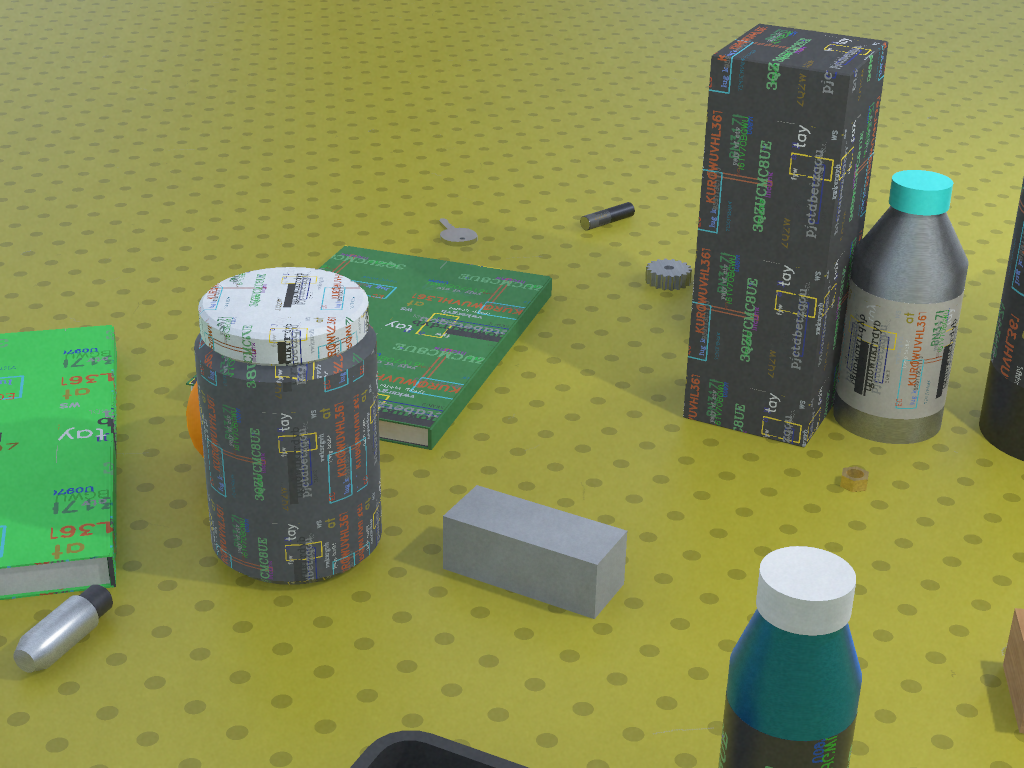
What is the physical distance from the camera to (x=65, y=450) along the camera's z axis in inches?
29.30

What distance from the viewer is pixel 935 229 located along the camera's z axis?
0.76 meters

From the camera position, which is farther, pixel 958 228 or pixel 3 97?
pixel 3 97

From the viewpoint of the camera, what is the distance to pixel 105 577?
2.205 ft

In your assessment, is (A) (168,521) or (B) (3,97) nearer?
(A) (168,521)

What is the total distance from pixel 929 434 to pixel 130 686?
0.43 metres

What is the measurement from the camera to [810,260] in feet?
2.45

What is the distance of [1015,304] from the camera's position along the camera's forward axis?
30.08 inches

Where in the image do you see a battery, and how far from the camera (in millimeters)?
[607, 216], 1060 millimeters

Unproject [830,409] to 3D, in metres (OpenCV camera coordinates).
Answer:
(0.174, 0.014, 0.829)

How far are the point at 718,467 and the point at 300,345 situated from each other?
0.828 feet

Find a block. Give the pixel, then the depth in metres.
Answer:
(535, 550), 0.659 metres

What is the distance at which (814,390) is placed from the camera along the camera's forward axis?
0.78 metres

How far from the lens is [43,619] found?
24.63 inches

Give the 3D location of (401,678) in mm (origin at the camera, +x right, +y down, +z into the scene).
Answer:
(-45, 120, 620)

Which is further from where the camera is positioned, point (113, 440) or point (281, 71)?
point (281, 71)

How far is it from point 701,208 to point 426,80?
2.163 ft

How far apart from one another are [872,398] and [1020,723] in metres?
0.23

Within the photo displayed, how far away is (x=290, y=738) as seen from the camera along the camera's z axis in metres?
0.59
